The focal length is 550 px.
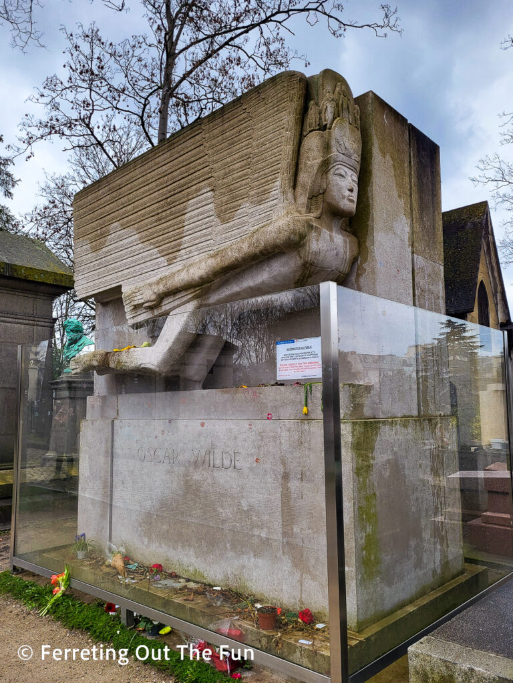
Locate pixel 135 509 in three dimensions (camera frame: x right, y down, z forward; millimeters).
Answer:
(-936, 1305, 4250)

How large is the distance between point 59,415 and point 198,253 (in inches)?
81.8

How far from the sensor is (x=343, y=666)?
2676 millimetres

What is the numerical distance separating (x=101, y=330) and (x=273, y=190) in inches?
82.1

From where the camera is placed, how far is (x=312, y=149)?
3.97m

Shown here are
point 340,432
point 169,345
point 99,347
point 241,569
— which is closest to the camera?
point 340,432

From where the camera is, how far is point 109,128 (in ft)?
42.3

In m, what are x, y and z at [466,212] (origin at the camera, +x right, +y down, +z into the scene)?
(4.83, -2.97, 12.59)

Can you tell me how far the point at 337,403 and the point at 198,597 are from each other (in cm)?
175

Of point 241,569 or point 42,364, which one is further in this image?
point 42,364

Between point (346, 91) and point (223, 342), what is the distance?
2.10 metres

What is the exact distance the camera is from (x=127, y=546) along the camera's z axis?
14.1 feet

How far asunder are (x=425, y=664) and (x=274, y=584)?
1.01 meters

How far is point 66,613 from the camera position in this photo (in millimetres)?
4359

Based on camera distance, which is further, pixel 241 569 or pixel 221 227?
pixel 221 227

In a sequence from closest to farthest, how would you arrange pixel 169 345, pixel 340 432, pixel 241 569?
pixel 340 432 → pixel 241 569 → pixel 169 345

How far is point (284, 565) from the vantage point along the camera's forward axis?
3246 millimetres

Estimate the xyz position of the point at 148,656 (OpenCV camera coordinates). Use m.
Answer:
(-0.70, 2.06, 3.57)

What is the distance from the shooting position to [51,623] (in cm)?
430

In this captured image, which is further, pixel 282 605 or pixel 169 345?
pixel 169 345

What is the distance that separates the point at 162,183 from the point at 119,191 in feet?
2.58

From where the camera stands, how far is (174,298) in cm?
471

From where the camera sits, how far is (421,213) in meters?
4.65
